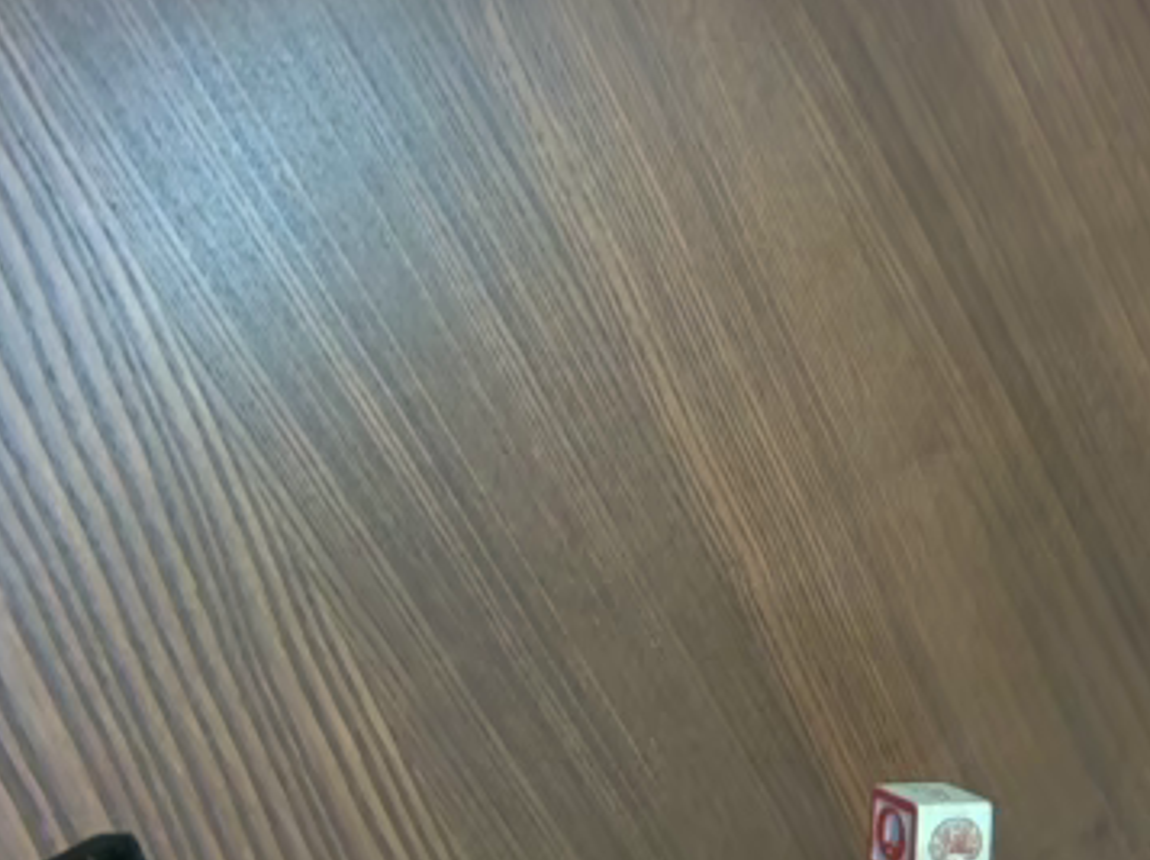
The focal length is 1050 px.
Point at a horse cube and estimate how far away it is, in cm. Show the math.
Location: (935, 822)
Endpoints: (874, 837), (990, 837)
Apparent span = 990 - 874 = 116 px
True span ≈ 3.9 cm
Distance = focal length · true span / apparent span = 1050 · 3.9 / 116 = 35.3 cm
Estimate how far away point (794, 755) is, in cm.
36.6
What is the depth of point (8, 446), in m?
0.285
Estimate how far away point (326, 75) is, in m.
0.314
